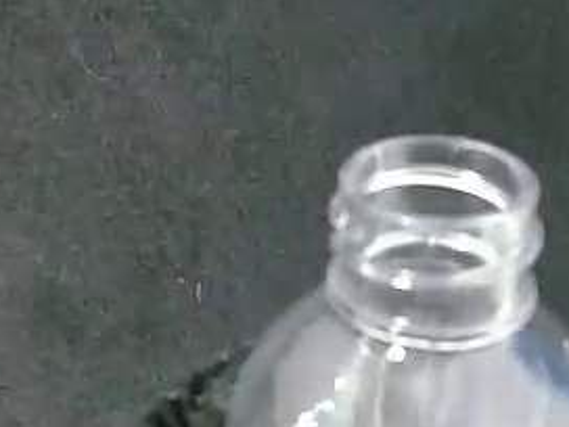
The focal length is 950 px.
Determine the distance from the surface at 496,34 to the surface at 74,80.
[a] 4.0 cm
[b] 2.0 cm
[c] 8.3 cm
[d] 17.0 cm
c

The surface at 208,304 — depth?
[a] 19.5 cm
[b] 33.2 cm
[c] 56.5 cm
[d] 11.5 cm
a

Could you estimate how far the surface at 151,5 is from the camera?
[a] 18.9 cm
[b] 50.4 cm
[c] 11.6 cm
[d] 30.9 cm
a

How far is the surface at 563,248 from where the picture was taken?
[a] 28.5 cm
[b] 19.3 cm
b

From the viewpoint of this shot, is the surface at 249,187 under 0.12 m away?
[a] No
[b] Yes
a

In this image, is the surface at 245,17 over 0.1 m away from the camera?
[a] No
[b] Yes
b

